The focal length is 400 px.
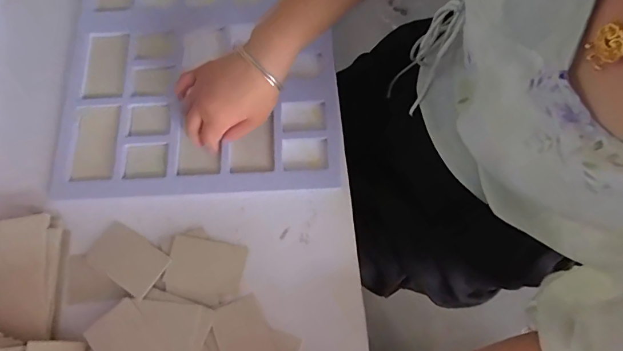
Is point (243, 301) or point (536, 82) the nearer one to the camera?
point (536, 82)

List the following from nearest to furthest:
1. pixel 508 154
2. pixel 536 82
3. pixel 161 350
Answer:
1. pixel 536 82
2. pixel 508 154
3. pixel 161 350

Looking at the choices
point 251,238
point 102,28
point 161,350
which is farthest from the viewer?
point 102,28

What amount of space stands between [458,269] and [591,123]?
0.298 m

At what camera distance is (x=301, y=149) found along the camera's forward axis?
491 mm

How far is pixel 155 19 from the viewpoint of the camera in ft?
1.786

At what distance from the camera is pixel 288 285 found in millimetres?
455

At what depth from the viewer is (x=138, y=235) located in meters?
0.470

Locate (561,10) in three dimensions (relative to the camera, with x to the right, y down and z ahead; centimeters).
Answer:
(15.4, -10.2, 24.5)

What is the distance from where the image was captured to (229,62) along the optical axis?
41.0 cm

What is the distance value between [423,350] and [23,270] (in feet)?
3.279

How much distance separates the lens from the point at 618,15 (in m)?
0.209

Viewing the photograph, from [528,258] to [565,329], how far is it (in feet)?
0.446

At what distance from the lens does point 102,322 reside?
1.372 feet

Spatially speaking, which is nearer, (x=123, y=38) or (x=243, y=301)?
(x=243, y=301)

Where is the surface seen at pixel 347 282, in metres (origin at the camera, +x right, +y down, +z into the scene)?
(0.041, 0.122, 0.454)

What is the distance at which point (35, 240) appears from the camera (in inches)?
17.78

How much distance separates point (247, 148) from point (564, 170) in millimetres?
337

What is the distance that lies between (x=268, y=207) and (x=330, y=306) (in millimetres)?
133

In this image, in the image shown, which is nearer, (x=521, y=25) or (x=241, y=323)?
(x=521, y=25)

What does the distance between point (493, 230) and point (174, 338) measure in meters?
0.387

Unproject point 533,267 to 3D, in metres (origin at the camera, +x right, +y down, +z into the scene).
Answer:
(0.263, 0.109, 0.472)

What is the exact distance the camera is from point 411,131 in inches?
20.66
